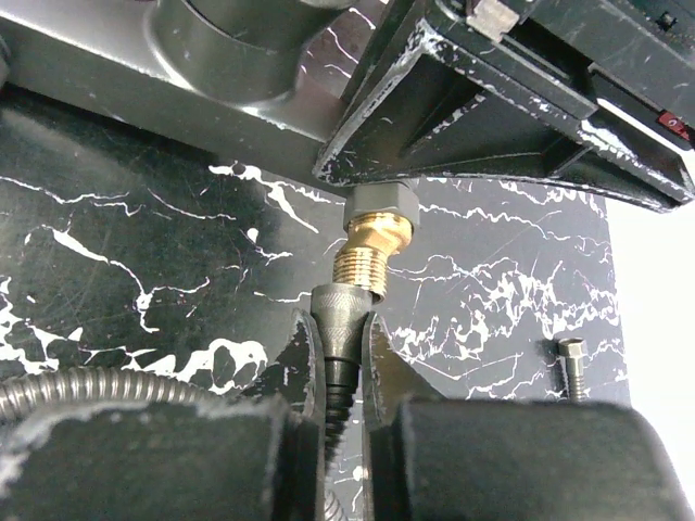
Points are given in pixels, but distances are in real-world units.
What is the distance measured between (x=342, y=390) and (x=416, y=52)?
0.093 metres

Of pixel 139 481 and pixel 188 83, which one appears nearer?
pixel 139 481

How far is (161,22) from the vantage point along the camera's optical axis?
0.132 m

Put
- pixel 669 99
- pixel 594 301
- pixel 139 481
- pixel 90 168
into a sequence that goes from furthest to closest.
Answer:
pixel 594 301 > pixel 90 168 > pixel 669 99 > pixel 139 481

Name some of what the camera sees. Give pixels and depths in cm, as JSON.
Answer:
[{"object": "small bolt", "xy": [570, 363], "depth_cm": 39.0}]

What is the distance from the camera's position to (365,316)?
0.138 meters

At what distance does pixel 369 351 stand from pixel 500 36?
7.8 centimetres

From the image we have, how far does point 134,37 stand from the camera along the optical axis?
0.136m

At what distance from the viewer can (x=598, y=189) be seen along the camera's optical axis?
13.1 centimetres

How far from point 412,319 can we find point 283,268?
0.320 ft

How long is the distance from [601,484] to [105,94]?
0.168 meters

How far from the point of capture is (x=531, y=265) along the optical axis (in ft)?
1.264

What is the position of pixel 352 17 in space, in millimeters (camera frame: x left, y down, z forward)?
(0, -159, 271)

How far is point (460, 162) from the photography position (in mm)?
146

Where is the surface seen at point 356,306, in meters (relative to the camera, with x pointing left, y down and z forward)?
(-0.002, 0.013, 0.139)

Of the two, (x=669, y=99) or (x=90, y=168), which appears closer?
(x=669, y=99)

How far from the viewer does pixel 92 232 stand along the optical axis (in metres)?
0.158

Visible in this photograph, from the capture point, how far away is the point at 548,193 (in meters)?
0.432
